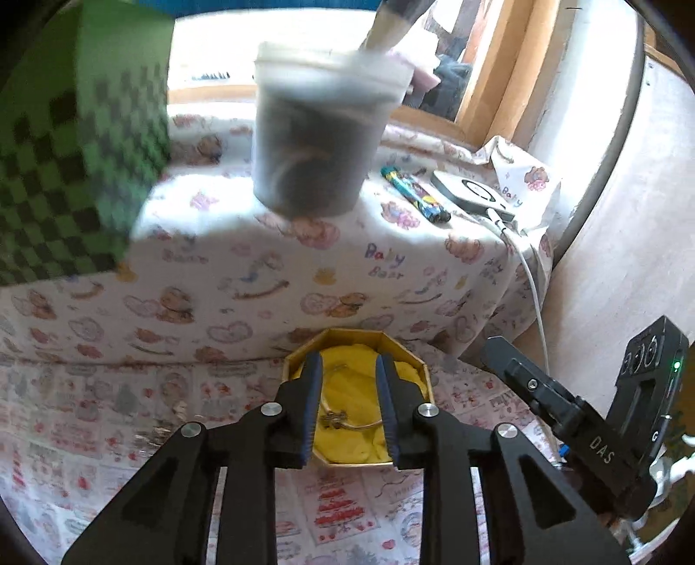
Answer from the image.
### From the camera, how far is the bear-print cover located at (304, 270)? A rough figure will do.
roughly 7 inches

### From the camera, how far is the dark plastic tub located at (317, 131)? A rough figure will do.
roughly 5 inches

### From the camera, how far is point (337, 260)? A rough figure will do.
roughly 6 inches

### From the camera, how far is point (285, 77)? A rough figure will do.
roughly 4 inches

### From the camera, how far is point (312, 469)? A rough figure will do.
roughly 7 inches

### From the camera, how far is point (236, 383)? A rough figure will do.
roughly 8 inches

